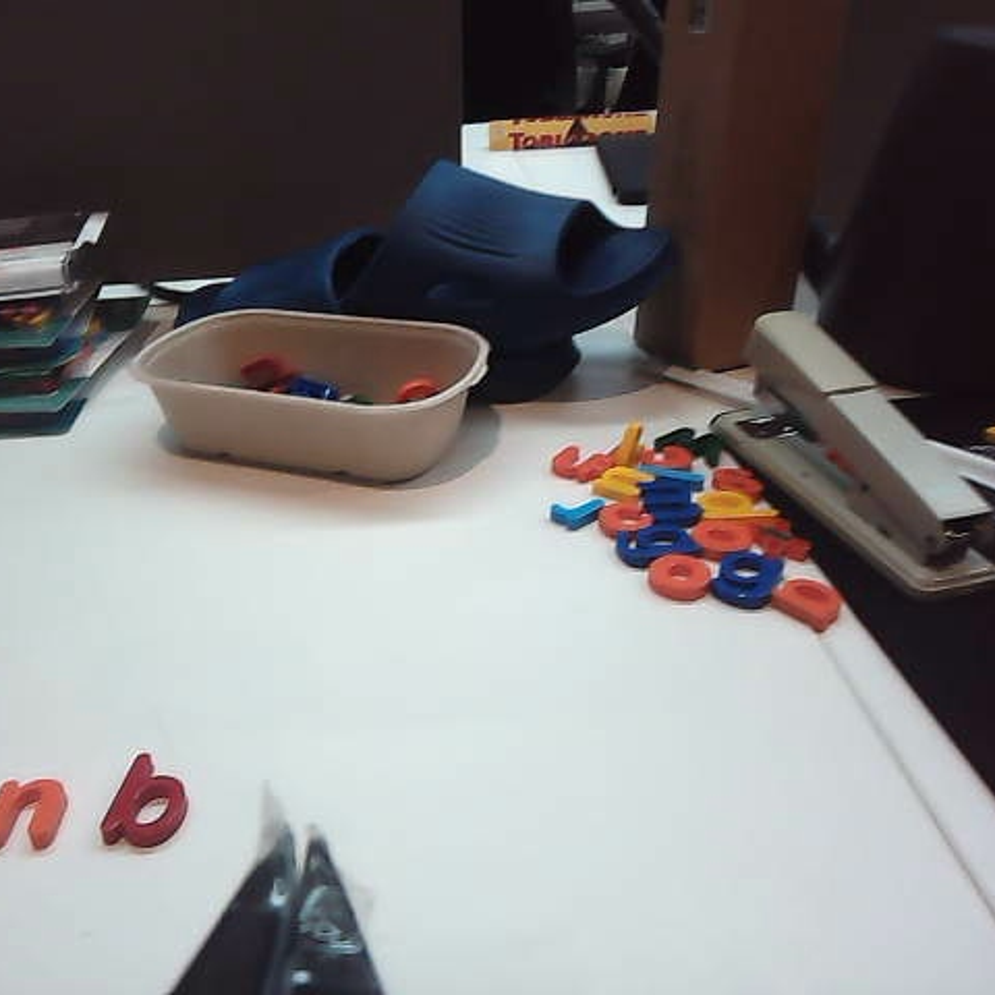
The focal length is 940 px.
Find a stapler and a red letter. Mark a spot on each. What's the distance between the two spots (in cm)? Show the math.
Stapler: at (821, 434), depth ≈ 41.2 cm
Red letter: at (139, 788), depth ≈ 30.0 cm
Gap across the image ≈ 29.3 cm
Depth gap = 41.2 - 30.0 = 11.2 cm
Total distance = sqrt(gap across the image^2 + depth gap^2) = sqrt(29.3^2 + 11.2^2) = 31.4 cm
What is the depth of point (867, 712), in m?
0.314
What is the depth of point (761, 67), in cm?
47.5
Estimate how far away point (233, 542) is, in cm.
43.3
